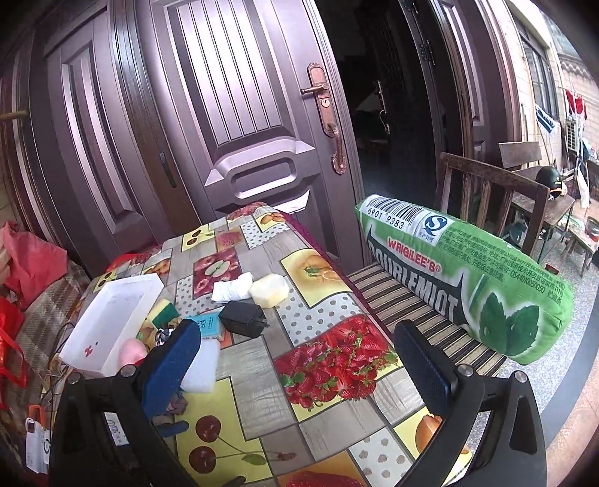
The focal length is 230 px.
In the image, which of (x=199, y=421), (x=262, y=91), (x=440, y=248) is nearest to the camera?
(x=199, y=421)

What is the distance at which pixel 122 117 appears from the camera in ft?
2.091

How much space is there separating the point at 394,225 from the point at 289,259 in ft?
0.968

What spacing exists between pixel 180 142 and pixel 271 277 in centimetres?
77.4

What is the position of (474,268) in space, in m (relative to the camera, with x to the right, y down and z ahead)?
(0.340, 0.028, 0.345)

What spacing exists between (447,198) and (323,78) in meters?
0.731

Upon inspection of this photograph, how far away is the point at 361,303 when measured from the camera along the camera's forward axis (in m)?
0.365

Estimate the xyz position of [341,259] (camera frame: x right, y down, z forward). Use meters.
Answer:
(0.254, 0.036, 1.313)

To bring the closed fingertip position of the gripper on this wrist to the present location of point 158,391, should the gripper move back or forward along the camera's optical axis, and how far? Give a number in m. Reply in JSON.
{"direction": "back", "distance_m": 0.066}

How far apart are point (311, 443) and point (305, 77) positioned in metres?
1.154

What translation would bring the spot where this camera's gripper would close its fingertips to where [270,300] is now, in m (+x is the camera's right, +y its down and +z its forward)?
(-0.046, 0.043, 0.256)

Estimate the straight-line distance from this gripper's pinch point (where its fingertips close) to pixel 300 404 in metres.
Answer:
0.180

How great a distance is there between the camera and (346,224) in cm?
121.2

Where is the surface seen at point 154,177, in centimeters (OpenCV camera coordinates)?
(-54.6, -29.2, 72.2)

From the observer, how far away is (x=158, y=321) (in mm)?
374

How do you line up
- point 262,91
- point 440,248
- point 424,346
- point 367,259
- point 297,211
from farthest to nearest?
point 367,259, point 297,211, point 262,91, point 440,248, point 424,346

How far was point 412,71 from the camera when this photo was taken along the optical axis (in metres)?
1.079

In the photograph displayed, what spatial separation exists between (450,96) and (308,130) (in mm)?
1016

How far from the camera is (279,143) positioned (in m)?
0.929

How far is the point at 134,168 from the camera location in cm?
77.2

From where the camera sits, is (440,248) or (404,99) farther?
(404,99)

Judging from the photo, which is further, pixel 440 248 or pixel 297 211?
pixel 297 211

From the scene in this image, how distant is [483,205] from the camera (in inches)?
17.14

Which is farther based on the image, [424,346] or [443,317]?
[443,317]

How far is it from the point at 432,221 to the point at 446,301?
18.9 cm

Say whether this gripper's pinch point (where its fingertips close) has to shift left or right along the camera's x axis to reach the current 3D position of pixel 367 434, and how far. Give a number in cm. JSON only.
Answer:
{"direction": "right", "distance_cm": 7.3}

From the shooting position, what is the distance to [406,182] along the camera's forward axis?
6.213 feet
